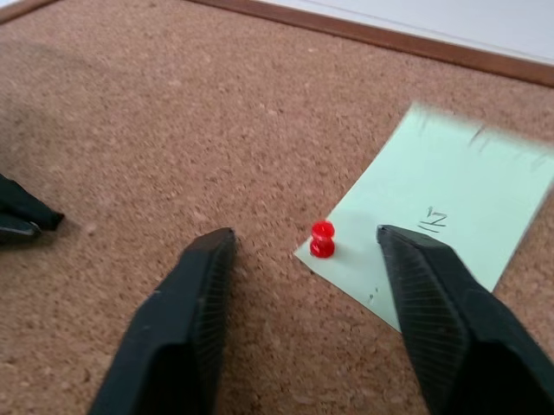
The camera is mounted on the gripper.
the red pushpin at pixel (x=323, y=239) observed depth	94 millimetres
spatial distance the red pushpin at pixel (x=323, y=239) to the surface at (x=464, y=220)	52 millimetres
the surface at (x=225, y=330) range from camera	91 millimetres
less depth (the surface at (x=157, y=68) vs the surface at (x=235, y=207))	the surface at (x=235, y=207)
